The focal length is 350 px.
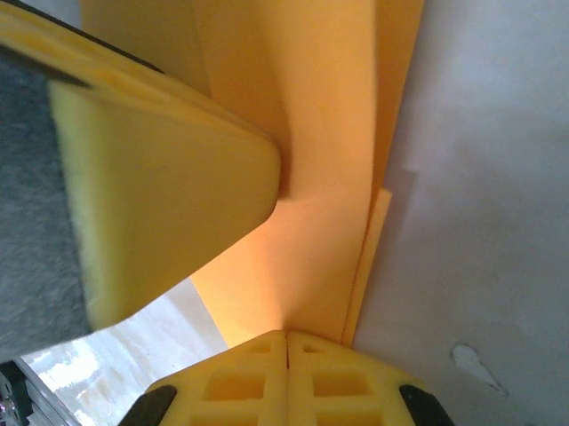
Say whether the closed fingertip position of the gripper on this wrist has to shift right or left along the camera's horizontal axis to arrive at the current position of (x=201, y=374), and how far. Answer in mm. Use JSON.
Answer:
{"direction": "left", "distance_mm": 17}

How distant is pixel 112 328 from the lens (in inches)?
6.18

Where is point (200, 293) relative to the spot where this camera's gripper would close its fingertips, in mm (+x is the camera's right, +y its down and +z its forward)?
(-27, -12, 14)

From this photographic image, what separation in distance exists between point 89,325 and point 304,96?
53 mm

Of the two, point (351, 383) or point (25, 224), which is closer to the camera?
point (25, 224)

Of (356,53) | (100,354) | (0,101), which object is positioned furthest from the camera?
(100,354)

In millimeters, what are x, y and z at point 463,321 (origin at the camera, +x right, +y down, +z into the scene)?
(34, 20, 65)

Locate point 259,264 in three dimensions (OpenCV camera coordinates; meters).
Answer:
(-0.006, 0.012, 0.088)

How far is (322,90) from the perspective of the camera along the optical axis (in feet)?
0.213

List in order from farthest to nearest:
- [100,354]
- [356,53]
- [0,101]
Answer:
[100,354] → [356,53] → [0,101]

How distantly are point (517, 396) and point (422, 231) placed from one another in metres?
0.035

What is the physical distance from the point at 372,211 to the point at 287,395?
37 mm

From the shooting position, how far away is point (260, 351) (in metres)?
0.080

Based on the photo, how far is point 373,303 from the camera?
75 mm

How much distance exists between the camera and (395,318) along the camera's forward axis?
7.3 centimetres

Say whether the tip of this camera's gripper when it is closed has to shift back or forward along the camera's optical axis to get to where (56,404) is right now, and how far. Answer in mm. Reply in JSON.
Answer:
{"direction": "forward", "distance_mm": 160}

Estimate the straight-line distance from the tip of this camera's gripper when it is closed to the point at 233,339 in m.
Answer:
0.019

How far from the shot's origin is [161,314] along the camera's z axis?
128 mm

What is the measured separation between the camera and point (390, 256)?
0.069 meters

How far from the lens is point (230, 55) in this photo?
0.243 feet

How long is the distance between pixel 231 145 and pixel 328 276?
3.7 cm

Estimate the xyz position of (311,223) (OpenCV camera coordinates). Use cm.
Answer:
(0.6, 0.1, 7.5)

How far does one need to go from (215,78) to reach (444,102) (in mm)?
49

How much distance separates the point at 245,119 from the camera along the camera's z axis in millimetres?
77

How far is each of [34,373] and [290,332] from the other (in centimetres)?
27.7

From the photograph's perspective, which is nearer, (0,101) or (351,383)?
(0,101)
